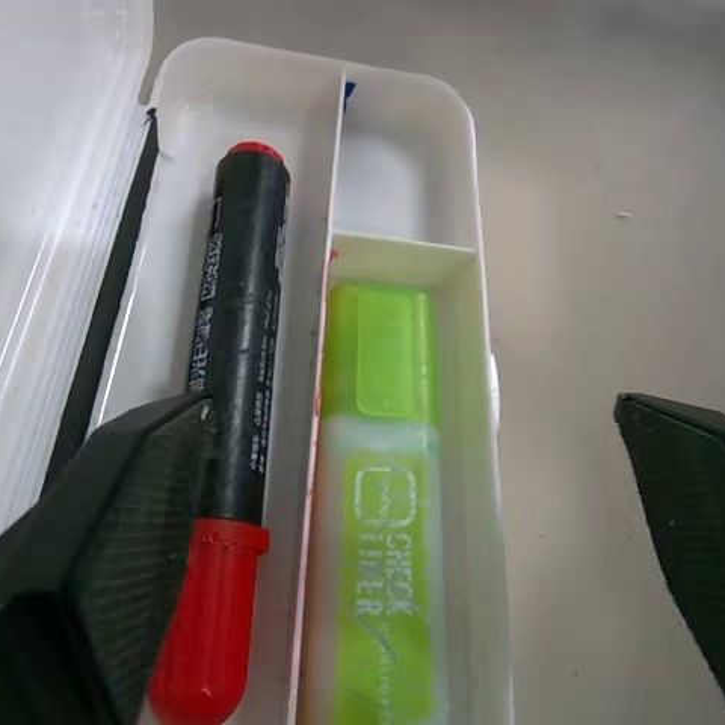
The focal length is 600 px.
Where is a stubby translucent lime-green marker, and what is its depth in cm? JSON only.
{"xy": [373, 610], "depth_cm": 12.3}
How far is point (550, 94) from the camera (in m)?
0.216
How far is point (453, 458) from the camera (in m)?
0.146
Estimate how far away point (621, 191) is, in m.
0.203
